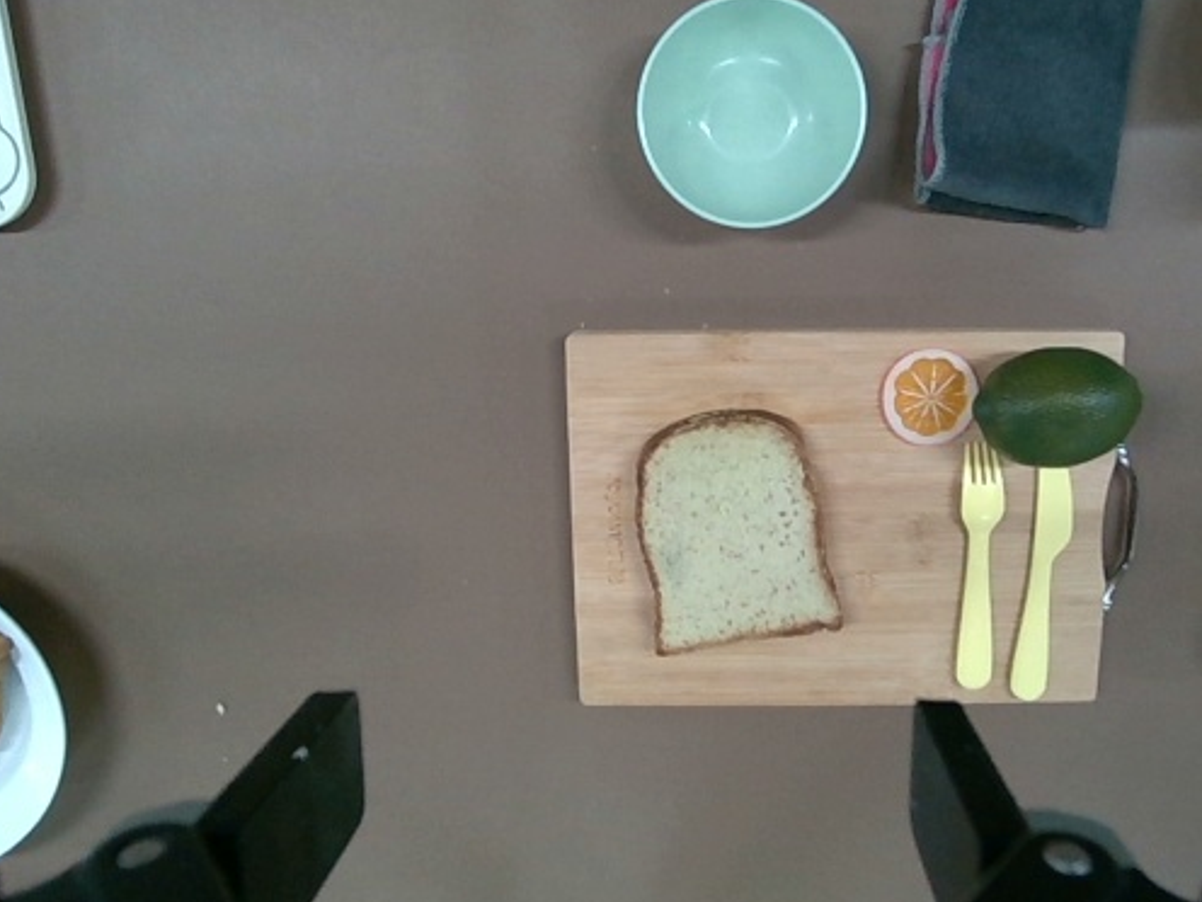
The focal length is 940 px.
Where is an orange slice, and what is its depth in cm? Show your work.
Pixel: (929, 389)
Edge pixels: (930, 350), (930, 444)
Size in the image = 444 - 350 = 94 px
True size ~ 5.6 cm
Depth = focal length * true size / size in the image = 940 * 5.6 / 94 = 56.0 cm
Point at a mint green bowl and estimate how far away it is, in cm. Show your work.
Pixel: (752, 98)
Edge pixels: (638, 109), (866, 109)
Size in the image = 866 - 638 = 228 px
True size ~ 12.2 cm
Depth = focal length * true size / size in the image = 940 * 12.2 / 228 = 50.3 cm
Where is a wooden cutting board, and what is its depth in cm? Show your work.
Pixel: (885, 491)
Edge pixels: (845, 333), (845, 704)
Size in the image = 704 - 333 = 371 px
True size ~ 23.7 cm
Depth = focal length * true size / size in the image = 940 * 23.7 / 371 = 60.0 cm
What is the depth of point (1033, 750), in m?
0.610
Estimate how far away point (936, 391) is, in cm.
55.0
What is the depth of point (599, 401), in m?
0.558
